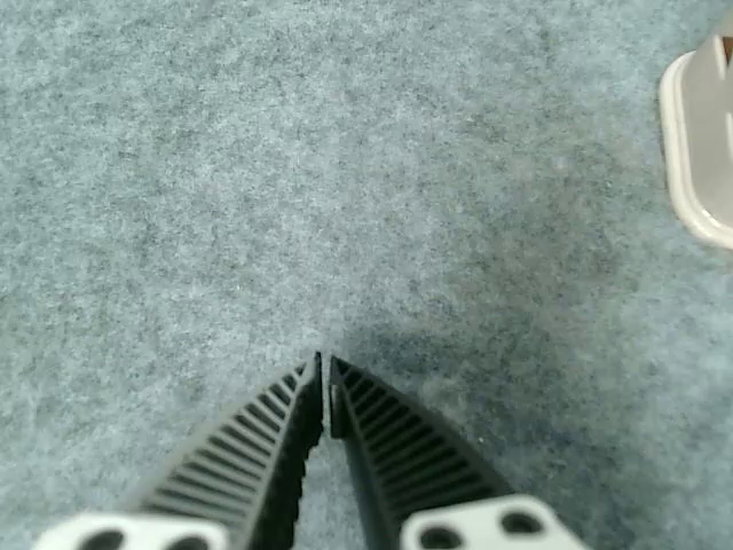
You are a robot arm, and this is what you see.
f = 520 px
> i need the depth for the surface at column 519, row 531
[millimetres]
74 mm
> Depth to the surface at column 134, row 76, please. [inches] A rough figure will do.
7 in
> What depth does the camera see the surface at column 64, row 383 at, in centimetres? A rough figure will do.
16 cm
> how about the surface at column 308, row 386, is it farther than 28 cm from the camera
Nope
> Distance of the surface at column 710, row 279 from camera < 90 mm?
Nope
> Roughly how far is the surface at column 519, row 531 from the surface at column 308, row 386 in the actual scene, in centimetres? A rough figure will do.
6 cm
